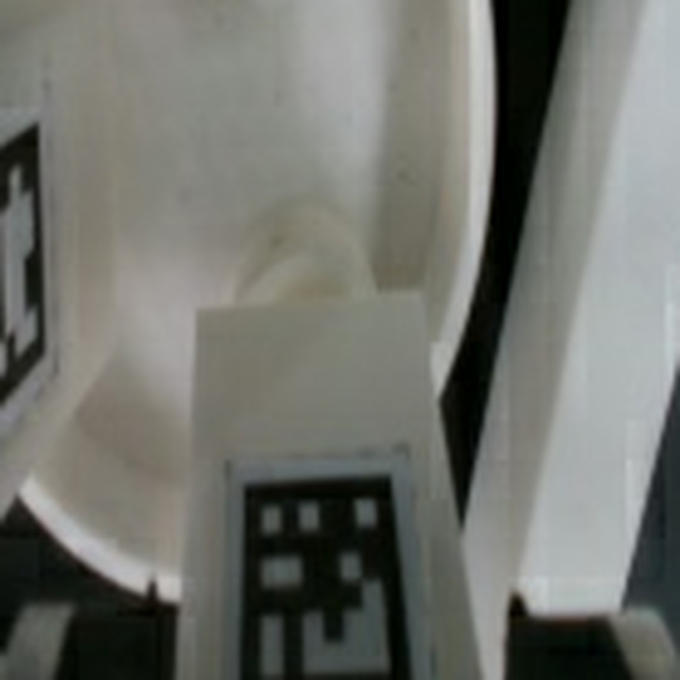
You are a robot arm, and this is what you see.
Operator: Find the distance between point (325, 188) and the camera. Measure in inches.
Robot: 6.3 inches
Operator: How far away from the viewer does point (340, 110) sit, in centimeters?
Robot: 15.7 centimeters
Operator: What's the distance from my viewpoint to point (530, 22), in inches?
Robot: 6.2 inches
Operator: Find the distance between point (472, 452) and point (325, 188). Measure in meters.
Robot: 0.047 meters
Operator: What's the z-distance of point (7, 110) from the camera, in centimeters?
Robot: 12.2 centimeters
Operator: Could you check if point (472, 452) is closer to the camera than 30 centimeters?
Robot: Yes
